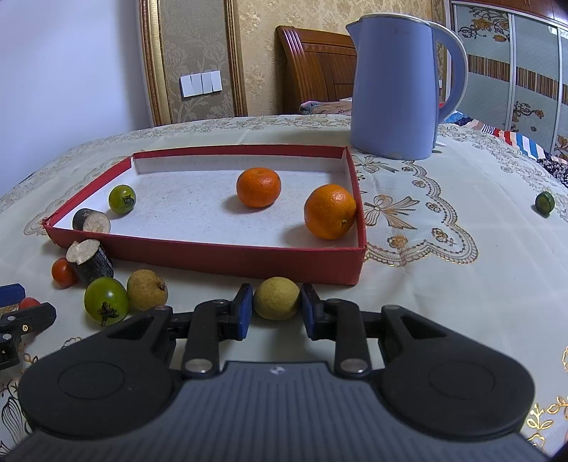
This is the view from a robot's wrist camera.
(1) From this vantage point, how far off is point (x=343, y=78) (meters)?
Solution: 1.26 m
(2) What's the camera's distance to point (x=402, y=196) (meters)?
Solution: 0.27 m
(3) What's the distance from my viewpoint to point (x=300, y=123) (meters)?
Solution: 0.56 m
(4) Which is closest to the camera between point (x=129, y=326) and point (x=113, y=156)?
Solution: point (x=129, y=326)
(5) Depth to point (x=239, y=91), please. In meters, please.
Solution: 1.04 m
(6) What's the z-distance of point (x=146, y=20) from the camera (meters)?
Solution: 0.66 m
